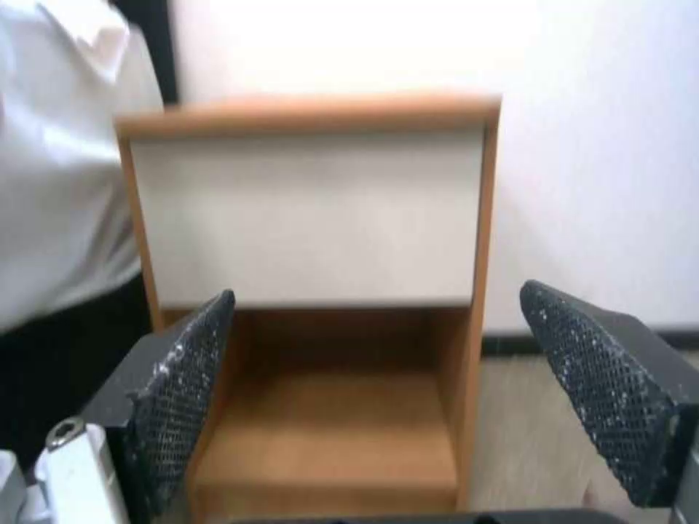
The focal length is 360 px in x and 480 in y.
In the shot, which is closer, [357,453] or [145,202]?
[145,202]

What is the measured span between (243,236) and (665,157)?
719 millimetres

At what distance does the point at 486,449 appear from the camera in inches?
25.10

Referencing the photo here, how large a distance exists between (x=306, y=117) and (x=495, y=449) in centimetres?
55.4

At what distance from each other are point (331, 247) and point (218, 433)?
35.9 centimetres

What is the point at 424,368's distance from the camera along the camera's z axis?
696mm

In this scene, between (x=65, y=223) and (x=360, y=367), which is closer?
(x=65, y=223)

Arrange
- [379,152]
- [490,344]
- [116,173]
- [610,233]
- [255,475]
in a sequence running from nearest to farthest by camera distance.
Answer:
1. [379,152]
2. [116,173]
3. [255,475]
4. [610,233]
5. [490,344]

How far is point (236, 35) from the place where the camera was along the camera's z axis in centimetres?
62.3

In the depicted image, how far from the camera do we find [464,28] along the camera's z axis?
1.927 ft

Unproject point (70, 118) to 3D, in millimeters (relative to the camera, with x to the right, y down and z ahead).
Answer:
(-316, -126, 401)

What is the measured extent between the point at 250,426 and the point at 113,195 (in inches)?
13.32

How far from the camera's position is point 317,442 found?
57.5 cm

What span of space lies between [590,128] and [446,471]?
50.3cm

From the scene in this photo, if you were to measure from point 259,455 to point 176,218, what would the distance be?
313 mm

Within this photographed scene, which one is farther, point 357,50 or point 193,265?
point 357,50

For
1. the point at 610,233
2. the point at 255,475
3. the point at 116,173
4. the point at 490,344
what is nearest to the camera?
the point at 116,173

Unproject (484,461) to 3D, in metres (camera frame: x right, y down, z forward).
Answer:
(0.237, 0.255, 0.619)

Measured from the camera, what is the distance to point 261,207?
381 mm

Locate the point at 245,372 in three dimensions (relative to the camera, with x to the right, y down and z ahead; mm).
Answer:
(-202, 157, 697)

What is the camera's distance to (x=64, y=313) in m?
0.392

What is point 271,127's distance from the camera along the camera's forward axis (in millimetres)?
340

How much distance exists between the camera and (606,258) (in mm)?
693
